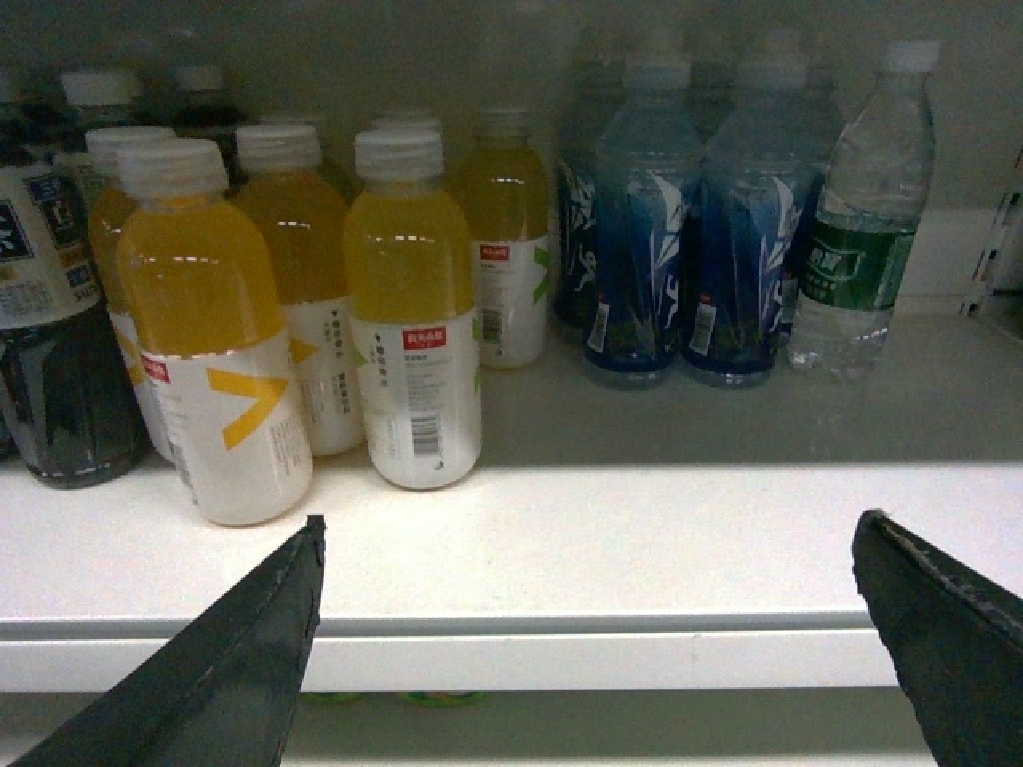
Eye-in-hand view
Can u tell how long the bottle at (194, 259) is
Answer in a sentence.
That's around 179mm.

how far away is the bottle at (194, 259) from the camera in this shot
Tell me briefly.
About 267mm from the camera.

